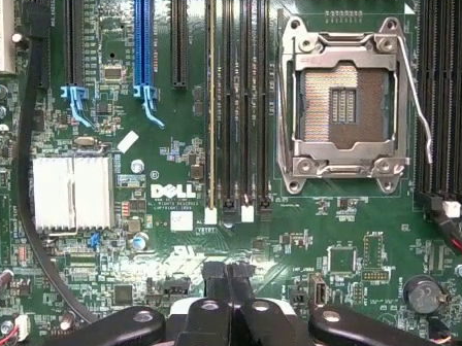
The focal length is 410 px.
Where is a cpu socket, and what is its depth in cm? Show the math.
Position in the image: (343, 88)
Edge pixels: (341, 33), (343, 178)
Size in the image = √((343 - 341)² + (178 - 33)²) = 145 px
Actual size ≈ 8.3 cm
Distance from the camera = focal length · actual size / size in the image = 410 · 8.3 / 145 = 23.5 cm
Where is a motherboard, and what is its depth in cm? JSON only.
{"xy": [259, 102], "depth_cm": 23.7}
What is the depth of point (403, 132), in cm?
23.7
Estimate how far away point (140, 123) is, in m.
0.24
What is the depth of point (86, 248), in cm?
24.6
